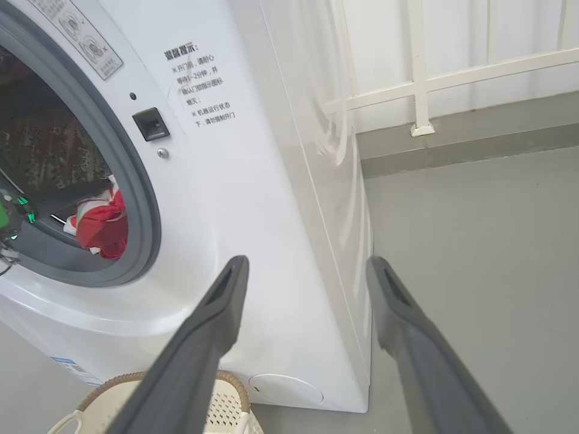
Input: What's the camera depth reading for the washing machine located at (249, 199)?
Output: around 209 millimetres
Input: i need the depth for the surface at (279, 54)
Output: around 189 millimetres
Input: Range to the clothes located at (102, 226)?
Output: around 314 millimetres
